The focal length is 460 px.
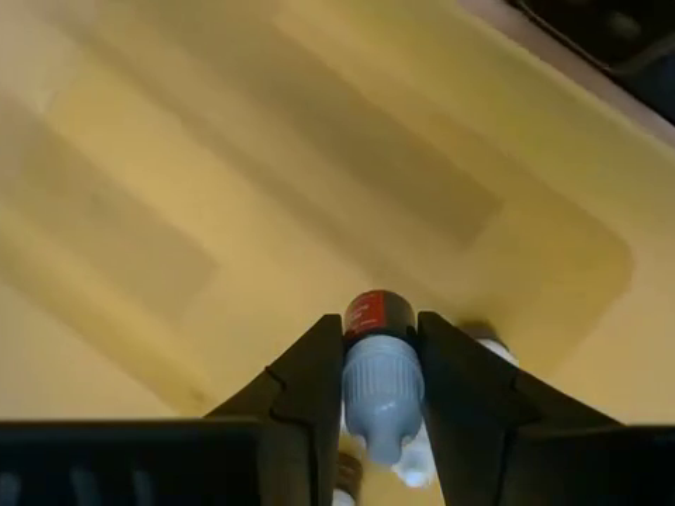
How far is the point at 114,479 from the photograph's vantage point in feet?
0.120

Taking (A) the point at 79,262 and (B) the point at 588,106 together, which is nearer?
(B) the point at 588,106

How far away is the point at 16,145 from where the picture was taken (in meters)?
0.194

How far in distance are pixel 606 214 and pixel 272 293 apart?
0.130 metres

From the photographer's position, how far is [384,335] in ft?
0.302

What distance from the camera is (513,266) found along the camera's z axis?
0.557ft

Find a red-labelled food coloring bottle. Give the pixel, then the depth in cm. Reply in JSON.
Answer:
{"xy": [380, 380], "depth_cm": 8.3}

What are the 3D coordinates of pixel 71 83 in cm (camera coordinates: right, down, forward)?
(-10.9, -7.0, 18.7)

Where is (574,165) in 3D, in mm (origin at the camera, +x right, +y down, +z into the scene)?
(85, -32, 162)

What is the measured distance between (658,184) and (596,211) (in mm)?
22

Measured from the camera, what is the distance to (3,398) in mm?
214

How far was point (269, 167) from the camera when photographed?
0.179 m

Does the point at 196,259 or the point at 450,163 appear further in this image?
the point at 196,259

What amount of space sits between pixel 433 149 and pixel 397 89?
0.026 m

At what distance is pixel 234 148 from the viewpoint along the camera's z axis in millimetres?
180

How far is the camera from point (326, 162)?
6.90 inches

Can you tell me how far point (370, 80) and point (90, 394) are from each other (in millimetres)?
182
